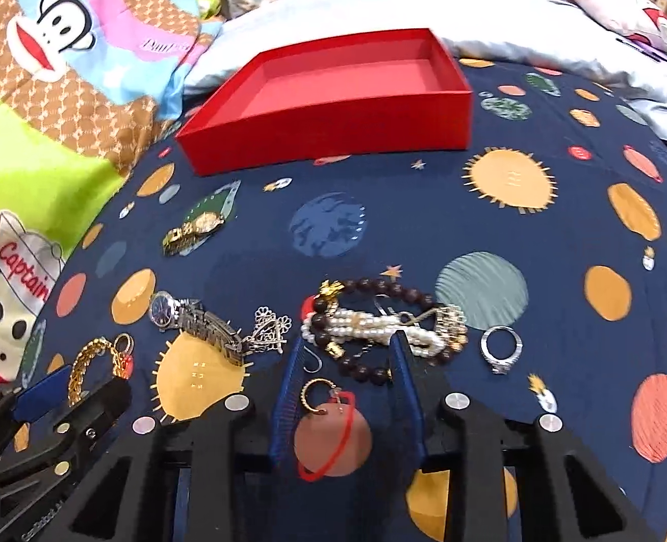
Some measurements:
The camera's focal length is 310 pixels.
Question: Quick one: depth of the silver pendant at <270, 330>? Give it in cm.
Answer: ~16.6 cm

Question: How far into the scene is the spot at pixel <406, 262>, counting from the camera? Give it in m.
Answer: ~0.171 m

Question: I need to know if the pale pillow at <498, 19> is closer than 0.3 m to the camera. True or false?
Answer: false

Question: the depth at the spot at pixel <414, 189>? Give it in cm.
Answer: ~20.2 cm

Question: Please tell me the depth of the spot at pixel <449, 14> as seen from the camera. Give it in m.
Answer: ~0.407 m

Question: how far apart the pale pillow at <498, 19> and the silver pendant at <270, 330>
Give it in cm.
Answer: ~64.9 cm

